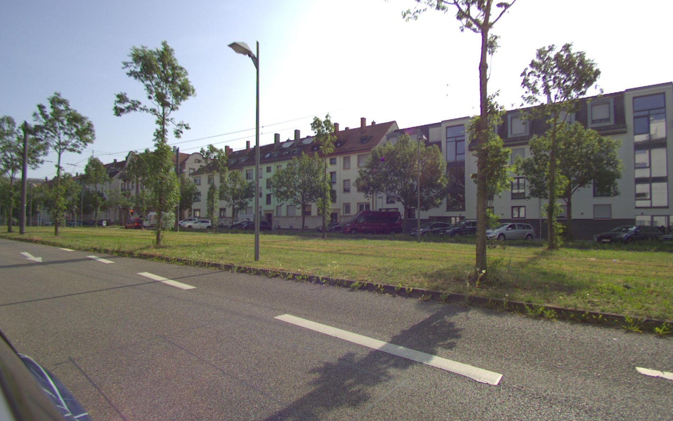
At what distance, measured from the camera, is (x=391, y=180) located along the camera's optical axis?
35.6 meters

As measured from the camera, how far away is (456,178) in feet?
129

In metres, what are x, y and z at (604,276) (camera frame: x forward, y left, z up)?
(7.60, -5.71, -1.37)

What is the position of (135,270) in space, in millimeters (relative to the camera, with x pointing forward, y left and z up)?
(9863, 5660, -1636)

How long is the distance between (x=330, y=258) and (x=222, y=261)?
3.25 meters

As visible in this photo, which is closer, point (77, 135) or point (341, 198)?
point (77, 135)

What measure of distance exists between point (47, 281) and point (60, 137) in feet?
61.3

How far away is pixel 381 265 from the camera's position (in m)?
9.37

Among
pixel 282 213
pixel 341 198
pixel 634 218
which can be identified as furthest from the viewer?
pixel 282 213

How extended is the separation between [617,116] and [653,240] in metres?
16.4

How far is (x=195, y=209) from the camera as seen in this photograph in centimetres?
6927

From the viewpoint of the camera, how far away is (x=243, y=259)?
10.4 meters

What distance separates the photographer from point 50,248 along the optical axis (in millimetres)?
16938

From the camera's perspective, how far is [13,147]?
29.0 m

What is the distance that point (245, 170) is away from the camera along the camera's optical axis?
198 feet

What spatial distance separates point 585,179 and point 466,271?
67.6 feet

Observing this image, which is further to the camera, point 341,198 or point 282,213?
point 282,213

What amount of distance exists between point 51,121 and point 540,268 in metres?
26.5

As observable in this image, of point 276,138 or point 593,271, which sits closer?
point 593,271

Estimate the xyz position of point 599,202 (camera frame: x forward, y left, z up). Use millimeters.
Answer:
(31545, -23275, 691)

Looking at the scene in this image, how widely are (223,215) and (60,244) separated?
47.1 m

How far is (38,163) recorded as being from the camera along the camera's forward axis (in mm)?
32936

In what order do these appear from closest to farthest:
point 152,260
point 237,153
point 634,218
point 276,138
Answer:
point 152,260
point 634,218
point 276,138
point 237,153
